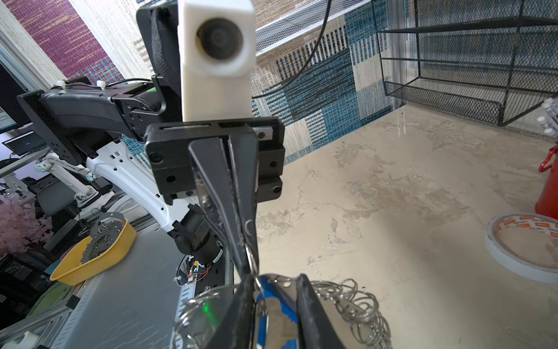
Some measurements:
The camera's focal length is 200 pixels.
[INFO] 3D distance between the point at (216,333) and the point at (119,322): 62.8 cm
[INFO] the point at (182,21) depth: 8.2 cm
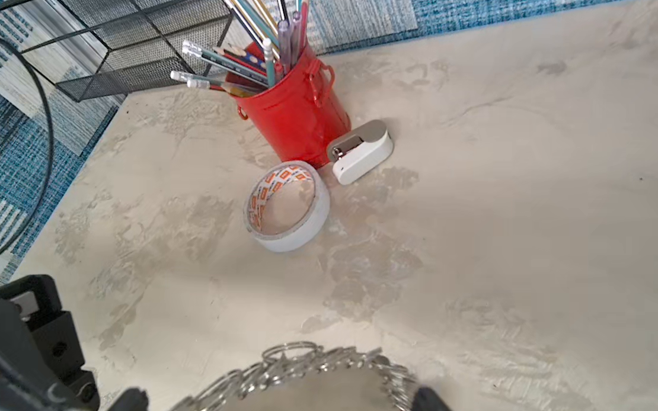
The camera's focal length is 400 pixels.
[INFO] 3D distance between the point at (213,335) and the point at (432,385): 20.9 cm
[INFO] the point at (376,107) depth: 45.7 cm
